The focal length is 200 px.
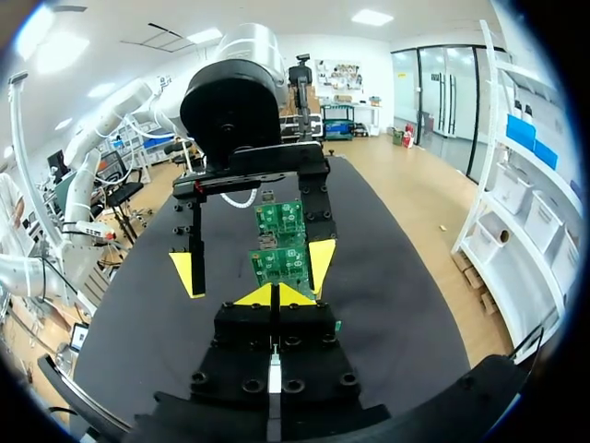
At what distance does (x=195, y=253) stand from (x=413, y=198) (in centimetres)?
212.2

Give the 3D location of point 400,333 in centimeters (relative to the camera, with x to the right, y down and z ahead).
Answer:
(16.7, 16.8, 20.1)

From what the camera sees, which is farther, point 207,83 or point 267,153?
point 267,153

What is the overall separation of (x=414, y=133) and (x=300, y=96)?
3.014 meters

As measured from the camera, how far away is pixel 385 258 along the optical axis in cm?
32.0

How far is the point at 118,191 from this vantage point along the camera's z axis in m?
1.544

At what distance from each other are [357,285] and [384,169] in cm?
247.2

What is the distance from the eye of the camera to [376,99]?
130.54 inches

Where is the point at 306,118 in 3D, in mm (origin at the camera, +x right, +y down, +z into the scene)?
(271, -1111, 2039)

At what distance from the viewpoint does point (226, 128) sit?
12.1 centimetres

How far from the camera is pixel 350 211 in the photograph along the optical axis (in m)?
0.451

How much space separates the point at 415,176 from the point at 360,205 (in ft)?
7.440

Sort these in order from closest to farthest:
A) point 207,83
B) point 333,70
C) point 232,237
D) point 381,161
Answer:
point 207,83 → point 232,237 → point 381,161 → point 333,70

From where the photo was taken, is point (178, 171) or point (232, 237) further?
point (178, 171)

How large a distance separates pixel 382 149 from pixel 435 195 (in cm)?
156.5

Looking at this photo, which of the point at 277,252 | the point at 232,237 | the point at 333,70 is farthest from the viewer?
the point at 333,70

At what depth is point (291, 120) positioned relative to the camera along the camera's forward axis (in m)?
2.668

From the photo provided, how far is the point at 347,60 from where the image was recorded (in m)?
2.870

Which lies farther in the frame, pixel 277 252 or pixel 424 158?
pixel 424 158

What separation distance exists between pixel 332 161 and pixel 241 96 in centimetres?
67.3

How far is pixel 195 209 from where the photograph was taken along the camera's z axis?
153 millimetres

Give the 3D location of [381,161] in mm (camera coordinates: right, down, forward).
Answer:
(1427, -773, 2506)

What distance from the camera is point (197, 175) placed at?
0.158 m
